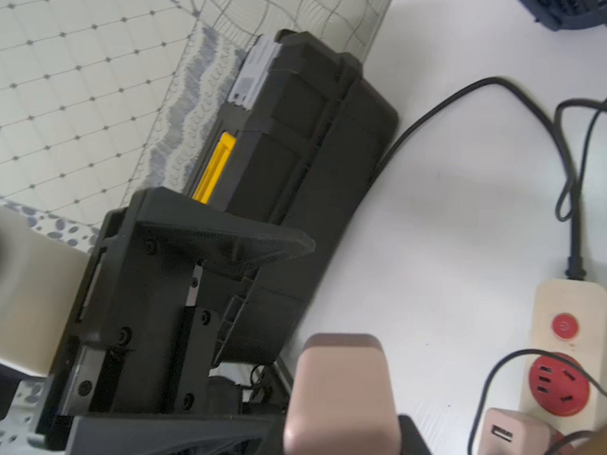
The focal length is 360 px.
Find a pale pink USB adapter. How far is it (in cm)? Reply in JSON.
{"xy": [341, 437], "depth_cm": 7.1}
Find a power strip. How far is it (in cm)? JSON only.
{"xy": [575, 319], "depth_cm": 24.6}
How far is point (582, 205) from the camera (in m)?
0.291
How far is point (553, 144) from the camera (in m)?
0.326
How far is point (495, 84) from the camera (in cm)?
39.7
